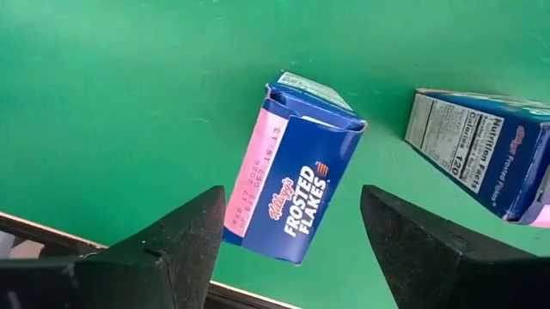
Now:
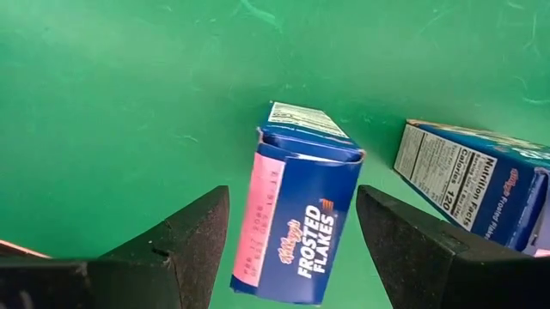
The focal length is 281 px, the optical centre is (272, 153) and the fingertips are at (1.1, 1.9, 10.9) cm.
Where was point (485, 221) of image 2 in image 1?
[492, 182]
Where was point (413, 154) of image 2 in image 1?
[423, 123]
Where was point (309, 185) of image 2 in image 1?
[308, 148]
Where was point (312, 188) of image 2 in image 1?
[310, 151]
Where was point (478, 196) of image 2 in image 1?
[485, 158]
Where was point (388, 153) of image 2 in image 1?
[398, 124]
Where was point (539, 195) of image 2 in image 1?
[545, 150]
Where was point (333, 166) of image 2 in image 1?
[334, 132]
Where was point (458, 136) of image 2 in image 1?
[467, 100]
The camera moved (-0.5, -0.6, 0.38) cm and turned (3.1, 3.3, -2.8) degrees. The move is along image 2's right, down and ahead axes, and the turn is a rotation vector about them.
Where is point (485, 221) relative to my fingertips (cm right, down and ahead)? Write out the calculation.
Match in image 1: (492, 182)
Lens distortion: small
Corrected for the turn = (492, 182) rotated by (-3.1, -3.3, 2.8) degrees = (467, 206)
Disparity in x = 467 − 485 = -18 px
Pixels from centre = 467 − 272 = 195 px
Depth = (focal length × move right − pixels from centre × move ahead) ÷ disparity = (281 × (-0.5) − 195 × 0.38) ÷ (-18) = (-140.5 − 74.1) ÷ (-18) = -214.6 ÷ (-18) = 11.9 cm
Right of the camera = (x − centre x) × depth ÷ focal length = (485 − 272) × 11.9 ÷ 281 = 9.0 cm
Down from the camera = (y − centre y) × depth ÷ focal length = (221 − 153) × 11.9 ÷ 281 = 2.9 cm
From the fingertips = (right, down, depth) − fingertips = (9.0, 2.9, 11.9) − (1.1, 1.9, 10.9) = (7.9, 1.0, 1.0) cm
Between the fingers? no
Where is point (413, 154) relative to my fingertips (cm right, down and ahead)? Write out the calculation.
Match in image 1: (423, 123)
Lens distortion: small
Corrected for the turn = (423, 123) rotated by (-3.1, -3.3, 2.8) degrees = (403, 146)
Disparity in x = 403 − 413 = -10 px
Pixels from centre = 403 − 272 = 131 px
Depth = (focal length × move right − pixels from centre × move ahead) ÷ disparity = (281 × (-0.5) − 131 × 0.38) ÷ (-10) = (-140.5 − 49.78) ÷ (-10) = -190.28 ÷ (-10) = 19.0 cm
Right of the camera = (x − centre x) × depth ÷ focal length = (413 − 272) × 19.0 ÷ 281 = 9.5 cm
Down from the camera = (y − centre y) × depth ÷ focal length = (154 − 153) × 19.0 ÷ 281 = 0.1 cm
From the fingertips = (right, down, depth) − fingertips = (9.5, 0.1, 19.0) − (1.1, 1.9, 10.9) = (8.4, -1.8, 8.1) cm
Between the fingers? no
